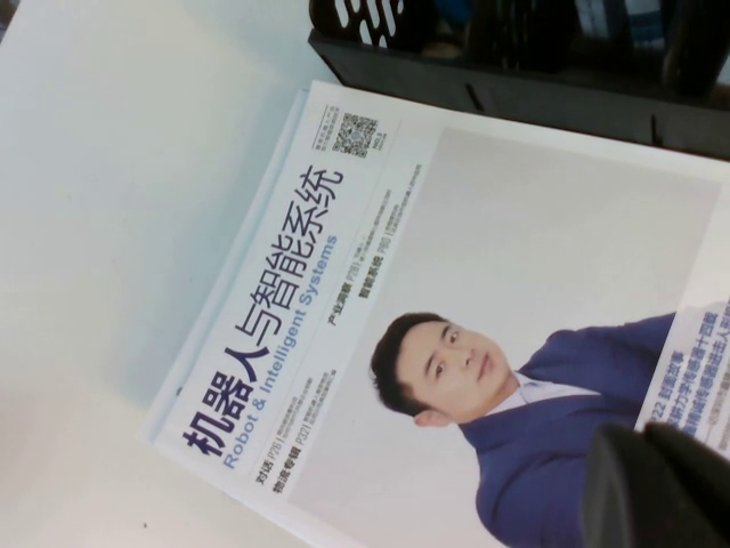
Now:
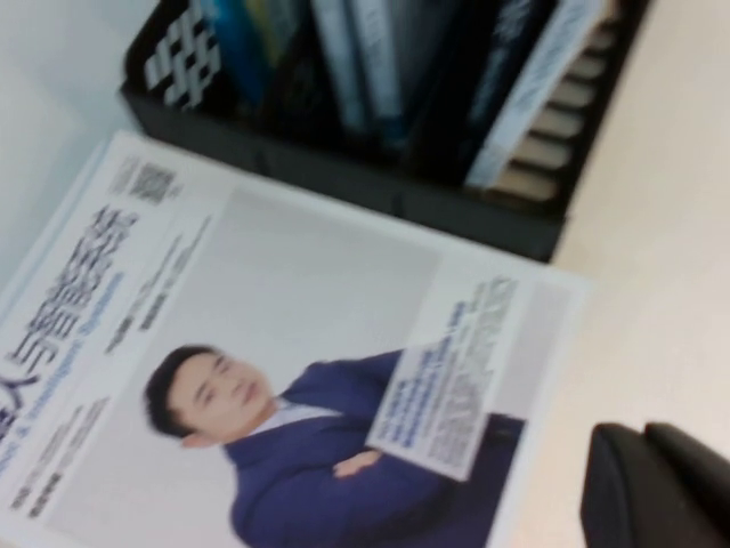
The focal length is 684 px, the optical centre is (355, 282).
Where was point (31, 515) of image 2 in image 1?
[276, 489]
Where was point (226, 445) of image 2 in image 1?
[462, 426]
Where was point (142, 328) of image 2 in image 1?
[361, 295]
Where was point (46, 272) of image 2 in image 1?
[262, 240]
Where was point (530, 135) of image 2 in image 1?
out of view
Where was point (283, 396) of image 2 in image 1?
[522, 372]
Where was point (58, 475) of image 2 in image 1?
[297, 449]
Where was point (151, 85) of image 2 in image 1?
[343, 22]
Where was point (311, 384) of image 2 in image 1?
[557, 357]
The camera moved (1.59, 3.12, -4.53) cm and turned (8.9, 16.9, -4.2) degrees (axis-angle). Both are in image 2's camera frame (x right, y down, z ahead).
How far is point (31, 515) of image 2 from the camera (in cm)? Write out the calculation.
In image 1: (276, 489)
Lens distortion: small
With the camera's turn undone = (276, 489) rotated by (-8.9, -16.9, 4.2) degrees = (22, 622)
Shift in y = 622 - 515 = 107 px
Pixels from centre = 622 - 282 = 340 px
Depth = (focal length * move down - pixels from centre * move ahead) / shift = (684 * 3.12 - 340 * (-4.53)) / 107 = (2134.08 - (-1540.2)) / 107 = 3674.28 / 107 = 34.3 cm
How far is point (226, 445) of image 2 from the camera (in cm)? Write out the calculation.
In image 1: (462, 426)
Lens distortion: small
With the camera's turn undone = (462, 426) rotated by (-8.9, -16.9, 4.2) degrees = (243, 543)
Shift in y = 543 - 445 = 98 px
Pixels from centre = 543 - 282 = 261 px
Depth = (focal length * move down - pixels from centre * move ahead) / shift = (684 * 3.12 - 261 * (-4.53)) / 98 = (2134.08 - (-1182.33)) / 98 = 3316.41 / 98 = 33.8 cm
